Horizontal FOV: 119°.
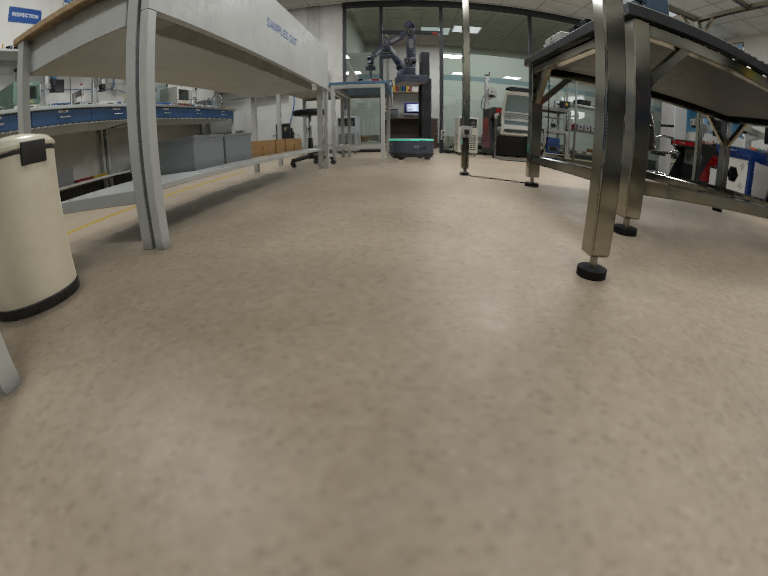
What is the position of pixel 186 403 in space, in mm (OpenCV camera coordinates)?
(-225, 131, 367)

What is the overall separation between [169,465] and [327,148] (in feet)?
10.090

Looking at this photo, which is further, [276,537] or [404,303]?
[404,303]

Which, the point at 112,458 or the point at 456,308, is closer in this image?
the point at 112,458

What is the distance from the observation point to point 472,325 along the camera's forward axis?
538mm

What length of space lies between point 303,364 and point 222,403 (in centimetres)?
11.5

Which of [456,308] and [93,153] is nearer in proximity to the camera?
[456,308]

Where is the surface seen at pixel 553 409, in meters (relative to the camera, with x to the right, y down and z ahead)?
(0.184, 0.132, 0.360)

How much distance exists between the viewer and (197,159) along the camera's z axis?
1.362m

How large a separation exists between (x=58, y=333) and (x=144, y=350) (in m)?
0.240

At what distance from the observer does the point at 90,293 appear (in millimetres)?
651

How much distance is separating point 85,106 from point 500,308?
11.506 ft

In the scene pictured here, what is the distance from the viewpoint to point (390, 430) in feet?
1.133

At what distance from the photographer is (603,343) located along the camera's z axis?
475 millimetres

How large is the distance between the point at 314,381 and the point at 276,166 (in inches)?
144.59

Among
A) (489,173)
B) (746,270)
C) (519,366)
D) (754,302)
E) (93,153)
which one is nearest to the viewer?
(519,366)

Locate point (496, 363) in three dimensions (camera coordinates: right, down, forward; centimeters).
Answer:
(14.2, 9.5, 44.6)

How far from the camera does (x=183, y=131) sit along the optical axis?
4759 mm

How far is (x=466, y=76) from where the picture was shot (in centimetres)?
223.2

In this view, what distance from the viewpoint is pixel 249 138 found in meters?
1.851

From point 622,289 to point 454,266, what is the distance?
1.194 feet

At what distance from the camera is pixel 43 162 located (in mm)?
514

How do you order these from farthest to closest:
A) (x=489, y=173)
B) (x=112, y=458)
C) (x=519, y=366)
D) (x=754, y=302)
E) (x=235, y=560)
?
1. (x=489, y=173)
2. (x=754, y=302)
3. (x=519, y=366)
4. (x=112, y=458)
5. (x=235, y=560)
